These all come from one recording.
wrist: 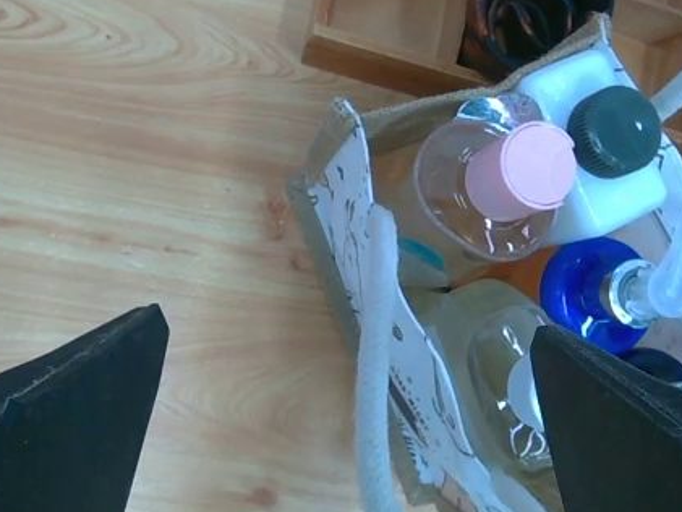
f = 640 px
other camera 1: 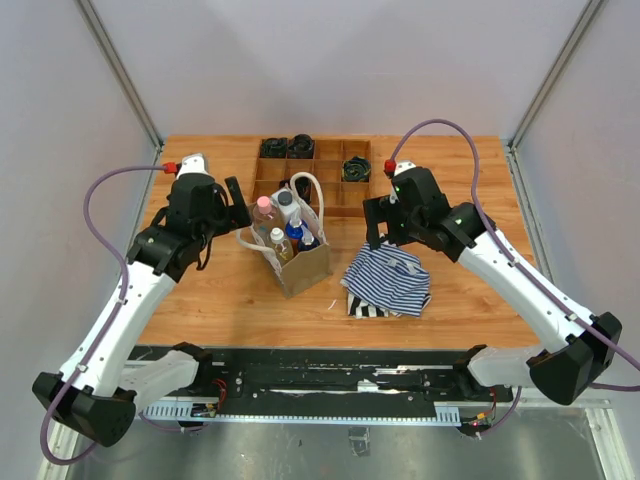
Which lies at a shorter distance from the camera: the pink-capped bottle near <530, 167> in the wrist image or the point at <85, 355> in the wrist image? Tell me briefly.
Should be the point at <85, 355> in the wrist image.
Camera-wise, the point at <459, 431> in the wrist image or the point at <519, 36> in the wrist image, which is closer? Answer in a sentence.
That's the point at <459, 431> in the wrist image.
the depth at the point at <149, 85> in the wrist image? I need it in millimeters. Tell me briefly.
Roughly 387 mm.
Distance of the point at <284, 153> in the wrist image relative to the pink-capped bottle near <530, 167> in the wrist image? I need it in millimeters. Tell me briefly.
Straight line: 218 mm.
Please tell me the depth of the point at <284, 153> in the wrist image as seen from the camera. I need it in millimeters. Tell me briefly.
Somewhere near 400 mm.
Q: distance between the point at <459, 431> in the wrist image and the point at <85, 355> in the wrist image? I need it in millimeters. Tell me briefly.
Somewhere around 174 mm.
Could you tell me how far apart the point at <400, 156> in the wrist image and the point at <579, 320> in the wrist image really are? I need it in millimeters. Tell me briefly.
Just about 107 mm.
